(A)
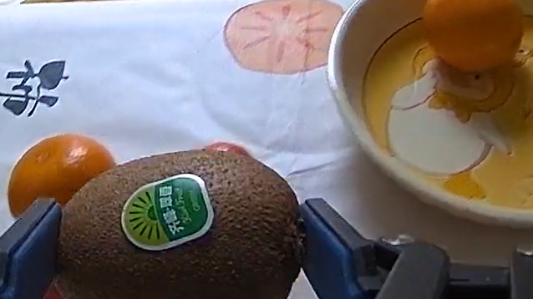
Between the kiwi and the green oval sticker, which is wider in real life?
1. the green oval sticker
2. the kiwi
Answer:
2
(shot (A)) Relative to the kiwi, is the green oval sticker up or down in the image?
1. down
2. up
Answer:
2
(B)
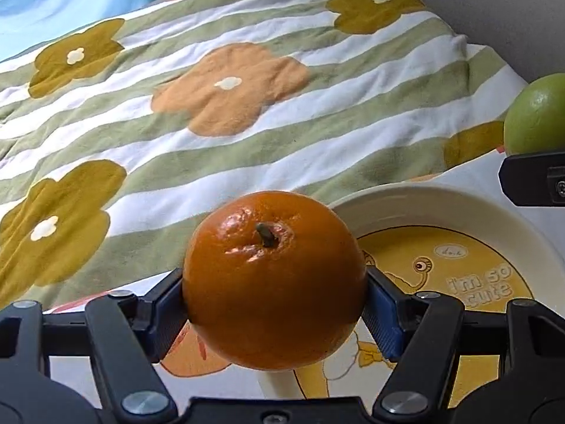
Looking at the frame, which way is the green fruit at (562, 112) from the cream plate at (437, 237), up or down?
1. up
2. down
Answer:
1
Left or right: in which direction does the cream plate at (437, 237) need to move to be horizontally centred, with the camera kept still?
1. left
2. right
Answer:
1
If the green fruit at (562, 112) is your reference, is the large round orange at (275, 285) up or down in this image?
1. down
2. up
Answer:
1
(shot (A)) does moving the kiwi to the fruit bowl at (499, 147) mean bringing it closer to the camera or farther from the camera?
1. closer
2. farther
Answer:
2
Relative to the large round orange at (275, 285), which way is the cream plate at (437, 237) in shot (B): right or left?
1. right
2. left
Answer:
1
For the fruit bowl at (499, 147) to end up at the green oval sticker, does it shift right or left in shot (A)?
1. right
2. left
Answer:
2
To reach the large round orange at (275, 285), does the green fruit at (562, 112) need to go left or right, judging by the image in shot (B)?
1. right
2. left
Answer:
2
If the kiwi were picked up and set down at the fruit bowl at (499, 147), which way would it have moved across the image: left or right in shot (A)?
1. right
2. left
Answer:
1
